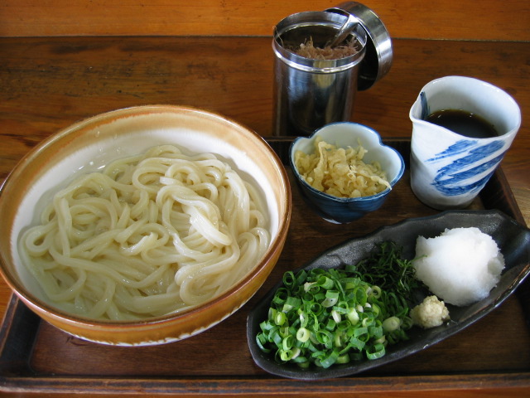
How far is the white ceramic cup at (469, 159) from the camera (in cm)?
42.8
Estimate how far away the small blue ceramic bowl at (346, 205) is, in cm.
43.5
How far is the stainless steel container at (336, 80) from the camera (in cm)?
48.6
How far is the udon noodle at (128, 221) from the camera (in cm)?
38.7
